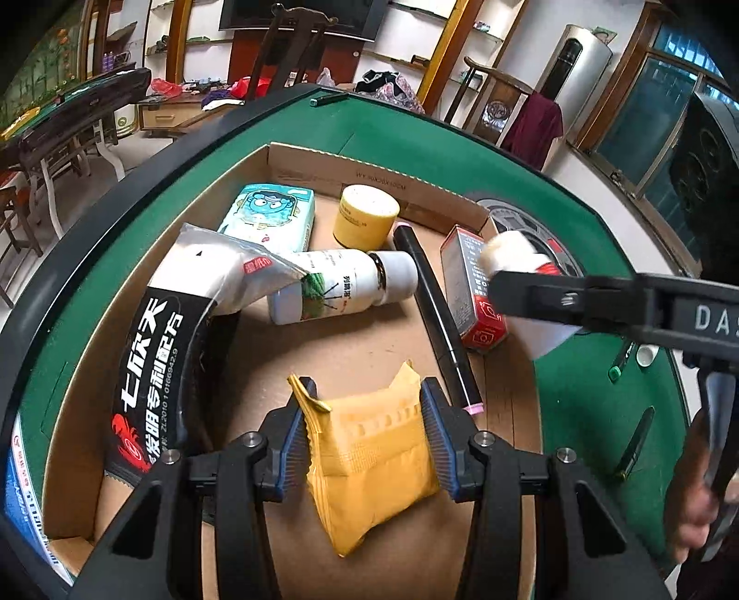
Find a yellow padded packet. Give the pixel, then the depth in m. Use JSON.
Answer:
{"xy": [370, 466], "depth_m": 0.093}

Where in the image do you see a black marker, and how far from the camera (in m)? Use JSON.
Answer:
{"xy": [437, 318], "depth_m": 0.162}

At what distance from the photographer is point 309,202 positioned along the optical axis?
181mm

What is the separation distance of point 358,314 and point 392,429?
76mm

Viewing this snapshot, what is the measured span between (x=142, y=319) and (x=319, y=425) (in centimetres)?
7.8

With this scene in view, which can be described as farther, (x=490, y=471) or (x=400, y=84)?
(x=400, y=84)

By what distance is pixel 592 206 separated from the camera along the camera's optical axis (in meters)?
1.246

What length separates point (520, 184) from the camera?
43.9 cm

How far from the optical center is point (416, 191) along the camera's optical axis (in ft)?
0.717

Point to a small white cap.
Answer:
(646, 355)

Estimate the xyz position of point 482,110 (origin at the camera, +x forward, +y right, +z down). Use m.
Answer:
(0.960, 0.510, -0.895)

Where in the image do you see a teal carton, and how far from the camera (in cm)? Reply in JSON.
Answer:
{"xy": [269, 214], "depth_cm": 16.2}

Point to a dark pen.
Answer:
[637, 443]

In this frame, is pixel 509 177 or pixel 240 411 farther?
pixel 509 177

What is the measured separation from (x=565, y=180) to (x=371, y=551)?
2229mm

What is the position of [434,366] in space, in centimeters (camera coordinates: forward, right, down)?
(15.7, 3.8, 3.2)

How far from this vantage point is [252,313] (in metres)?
0.143

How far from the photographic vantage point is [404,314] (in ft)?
0.567

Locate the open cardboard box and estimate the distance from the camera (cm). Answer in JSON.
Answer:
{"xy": [350, 166], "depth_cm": 20.9}

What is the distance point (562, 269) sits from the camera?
0.289 metres

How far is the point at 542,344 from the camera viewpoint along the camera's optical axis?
11.4cm

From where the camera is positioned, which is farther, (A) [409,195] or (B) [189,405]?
(A) [409,195]

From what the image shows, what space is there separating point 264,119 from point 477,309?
0.382 meters
